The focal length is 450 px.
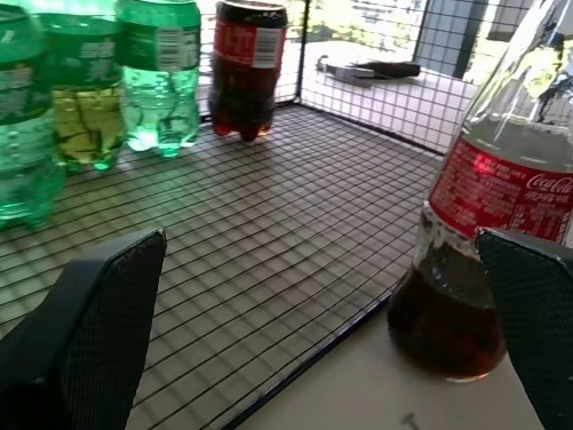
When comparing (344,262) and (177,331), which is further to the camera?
(344,262)

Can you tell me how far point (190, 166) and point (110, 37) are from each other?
0.109m

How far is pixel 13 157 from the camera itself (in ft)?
0.727

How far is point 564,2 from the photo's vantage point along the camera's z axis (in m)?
0.154

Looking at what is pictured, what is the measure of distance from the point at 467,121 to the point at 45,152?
20.5cm

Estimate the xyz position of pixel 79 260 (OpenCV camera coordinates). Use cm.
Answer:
(-3.5, 0.8, 7.5)

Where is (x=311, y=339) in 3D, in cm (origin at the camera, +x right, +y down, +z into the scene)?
(1.2, 5.7, 20.9)

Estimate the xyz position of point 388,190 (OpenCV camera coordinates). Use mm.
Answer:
(80, -20, 355)

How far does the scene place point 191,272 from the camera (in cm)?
23.5

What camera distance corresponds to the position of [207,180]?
0.332 m

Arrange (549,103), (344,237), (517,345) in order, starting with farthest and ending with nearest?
(344,237) > (549,103) > (517,345)

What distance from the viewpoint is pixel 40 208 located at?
0.246 m

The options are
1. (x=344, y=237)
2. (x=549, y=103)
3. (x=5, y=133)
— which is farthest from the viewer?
(x=344, y=237)

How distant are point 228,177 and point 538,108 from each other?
0.733ft

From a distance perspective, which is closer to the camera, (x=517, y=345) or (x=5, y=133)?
(x=517, y=345)

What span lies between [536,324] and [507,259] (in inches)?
0.53

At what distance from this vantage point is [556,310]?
7.4cm

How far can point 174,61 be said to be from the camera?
0.309 metres

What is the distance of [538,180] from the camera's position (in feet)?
0.534

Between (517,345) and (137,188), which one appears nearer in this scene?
(517,345)

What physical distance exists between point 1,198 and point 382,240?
220 mm

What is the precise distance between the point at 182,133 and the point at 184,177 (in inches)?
1.64

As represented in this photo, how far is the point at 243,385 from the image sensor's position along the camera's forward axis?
18.0cm
